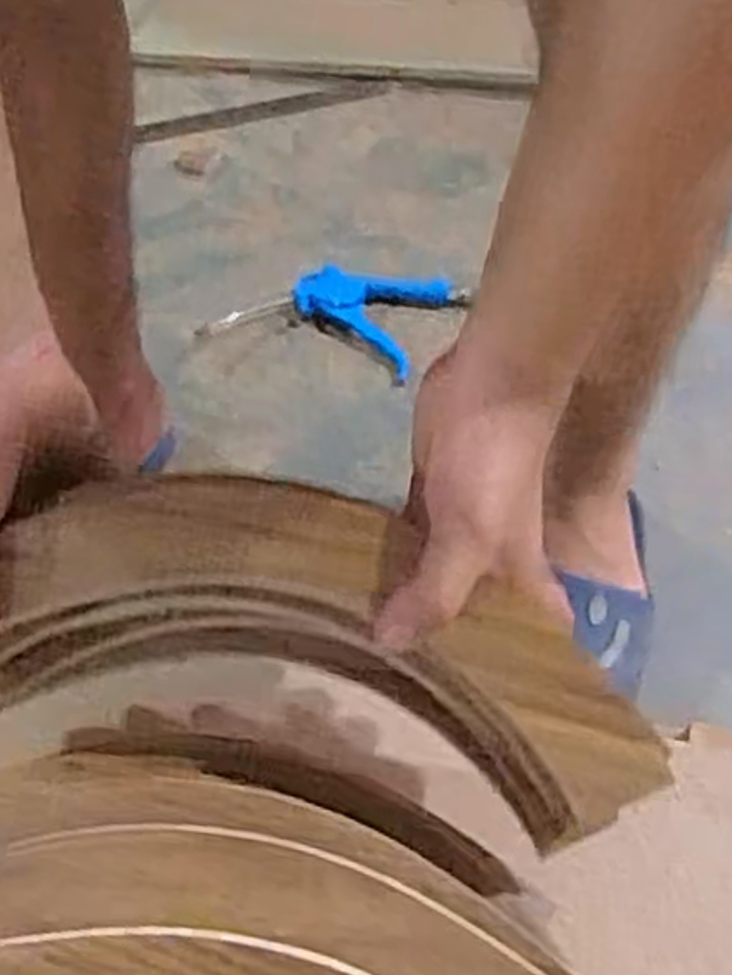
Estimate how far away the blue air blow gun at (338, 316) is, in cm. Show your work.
Edges: (196, 337), (471, 295)
True span ≈ 25.2 cm
Apparent span = √((471 - 196)² + (337 - 295)²) = 278 px
Focal length ≈ 1160 px
Depth = focal length · true span / apparent span = 1160 · 25.2 / 278 = 105.2 cm
